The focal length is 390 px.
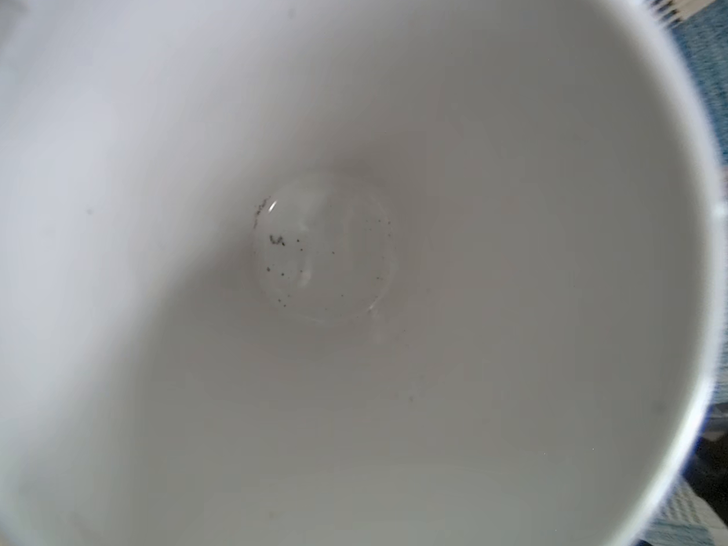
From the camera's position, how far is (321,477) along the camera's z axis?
7.0 cm

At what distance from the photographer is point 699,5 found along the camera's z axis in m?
0.619

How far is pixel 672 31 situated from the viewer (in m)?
0.645

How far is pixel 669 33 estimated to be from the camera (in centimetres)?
65.0

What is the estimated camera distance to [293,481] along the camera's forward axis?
0.216ft

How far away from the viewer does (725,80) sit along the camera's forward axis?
0.607m
